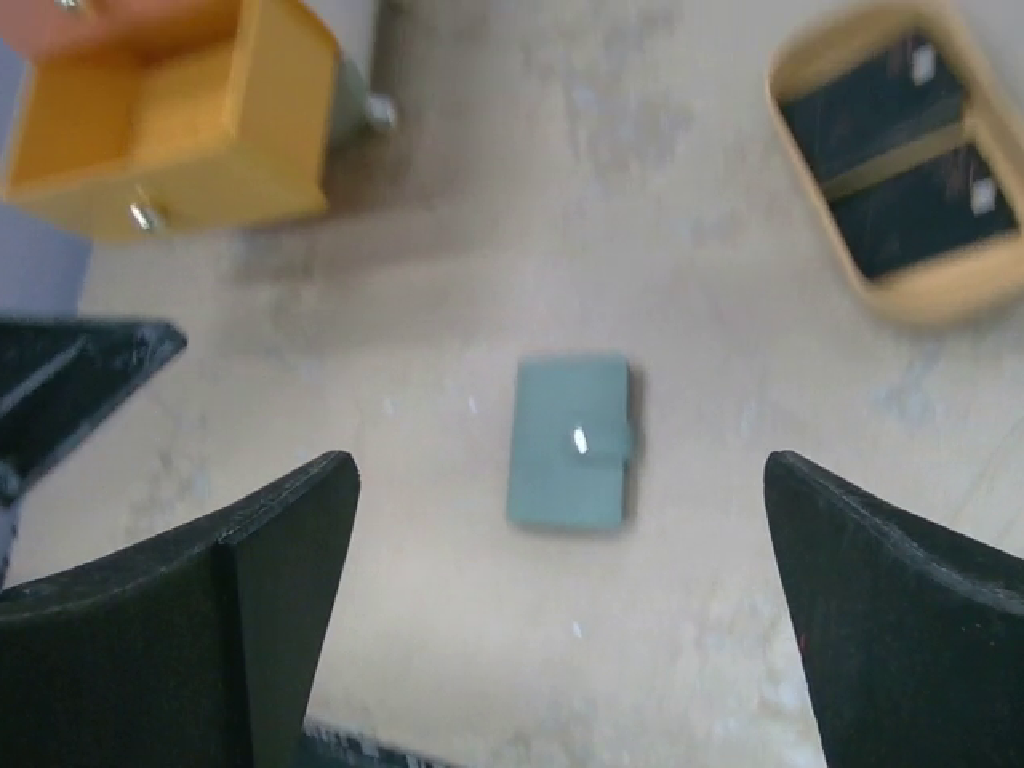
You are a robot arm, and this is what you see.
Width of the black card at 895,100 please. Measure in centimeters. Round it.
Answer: 5 cm
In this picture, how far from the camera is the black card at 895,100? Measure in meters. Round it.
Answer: 0.39 m
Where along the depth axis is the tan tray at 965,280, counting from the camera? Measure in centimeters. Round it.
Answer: 37 cm
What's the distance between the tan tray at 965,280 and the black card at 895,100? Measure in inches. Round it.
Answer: 4 in
